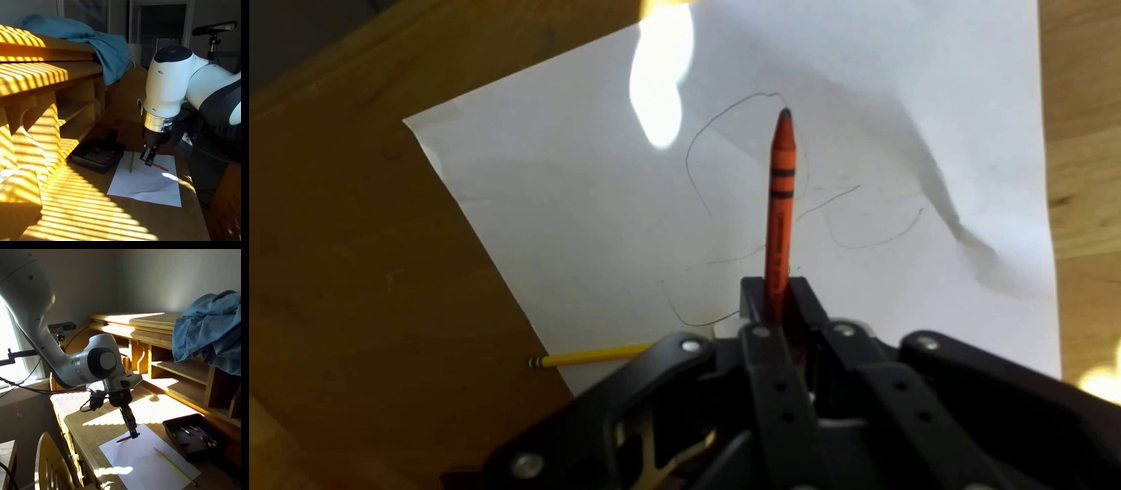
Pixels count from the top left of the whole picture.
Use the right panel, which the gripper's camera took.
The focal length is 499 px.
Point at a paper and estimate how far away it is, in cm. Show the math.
Position in the image: (556, 205)
Opposite edges: (447, 189), (1045, 189)
Size in pixels = 1045 - 447 = 598 px
True size: about 29.0 cm
Distance from the camera = focal length * true size / size in pixels = 499 * 29.0 / 598 = 24.2 cm
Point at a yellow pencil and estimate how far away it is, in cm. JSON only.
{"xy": [596, 355], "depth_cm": 31.3}
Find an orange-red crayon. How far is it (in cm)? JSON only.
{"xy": [781, 217], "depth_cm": 14.9}
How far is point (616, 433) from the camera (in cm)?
9.3
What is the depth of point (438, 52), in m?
0.243
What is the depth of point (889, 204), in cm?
21.5
